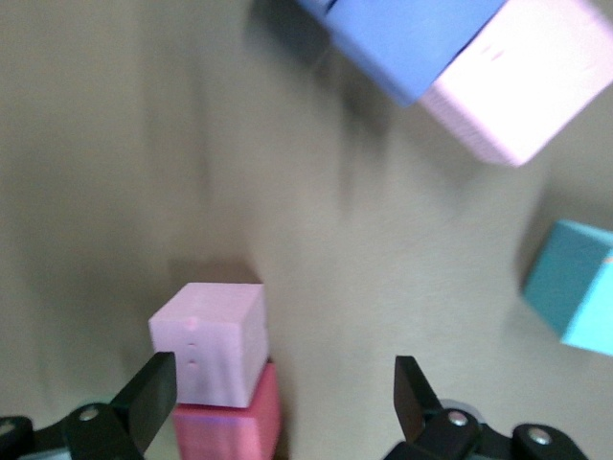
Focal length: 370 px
How far must I translate sideways so my jaws align with the light pink block at 210,339? Round it. Say it as you would aloud. Five centimetres to the left
Report the distance the light pink block at 210,339 lies ahead of the fingertips along the gripper's heading. Round it. Say it as you would aloud. Seven centimetres
